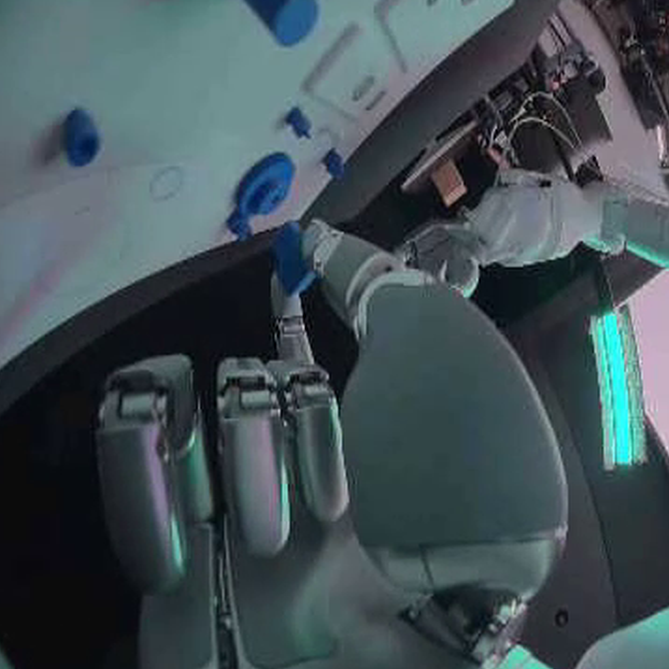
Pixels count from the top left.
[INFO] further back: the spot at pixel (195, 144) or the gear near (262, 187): The gear near (262, 187)
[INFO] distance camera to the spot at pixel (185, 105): 93 millimeters
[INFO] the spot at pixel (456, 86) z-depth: 301 millimeters
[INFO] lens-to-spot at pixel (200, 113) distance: 105 millimeters
